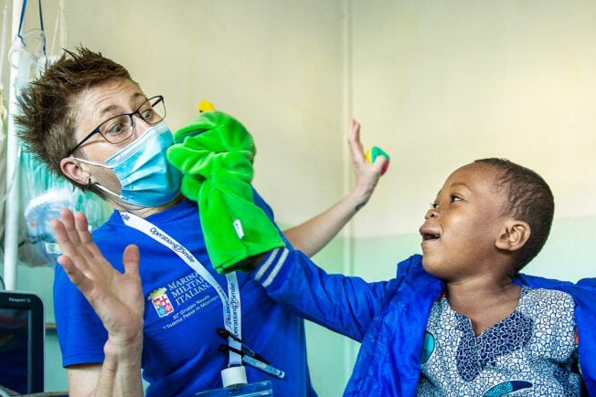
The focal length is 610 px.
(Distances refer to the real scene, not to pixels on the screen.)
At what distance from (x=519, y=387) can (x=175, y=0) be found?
9.44 feet

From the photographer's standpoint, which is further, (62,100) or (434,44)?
(434,44)

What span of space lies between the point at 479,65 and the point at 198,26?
182 cm

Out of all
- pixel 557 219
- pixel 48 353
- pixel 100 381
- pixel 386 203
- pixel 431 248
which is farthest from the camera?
pixel 386 203

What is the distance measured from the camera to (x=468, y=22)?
418cm

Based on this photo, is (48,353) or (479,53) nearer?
(48,353)

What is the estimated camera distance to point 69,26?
282cm

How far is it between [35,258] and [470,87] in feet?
9.65

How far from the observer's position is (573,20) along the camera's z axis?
377 centimetres

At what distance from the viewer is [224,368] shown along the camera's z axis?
128 cm

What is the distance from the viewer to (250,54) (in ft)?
12.6

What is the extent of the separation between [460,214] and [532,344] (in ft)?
1.08

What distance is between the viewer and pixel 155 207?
149 cm

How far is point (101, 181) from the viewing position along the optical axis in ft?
4.85

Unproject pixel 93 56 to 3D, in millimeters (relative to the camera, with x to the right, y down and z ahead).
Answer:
(-482, -336, 1558)

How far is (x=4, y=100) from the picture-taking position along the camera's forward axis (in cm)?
222

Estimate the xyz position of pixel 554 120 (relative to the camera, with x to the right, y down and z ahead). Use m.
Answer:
(1.59, -0.49, 3.71)

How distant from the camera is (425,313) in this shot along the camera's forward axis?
4.12 ft

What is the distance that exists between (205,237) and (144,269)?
0.50 feet

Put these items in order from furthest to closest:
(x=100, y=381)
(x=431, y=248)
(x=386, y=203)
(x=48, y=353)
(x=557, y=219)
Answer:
(x=386, y=203)
(x=557, y=219)
(x=48, y=353)
(x=431, y=248)
(x=100, y=381)

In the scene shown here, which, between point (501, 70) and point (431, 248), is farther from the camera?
point (501, 70)

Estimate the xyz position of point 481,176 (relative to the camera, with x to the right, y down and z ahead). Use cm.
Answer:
(42, -5, 139)

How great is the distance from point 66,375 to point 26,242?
2.40 feet
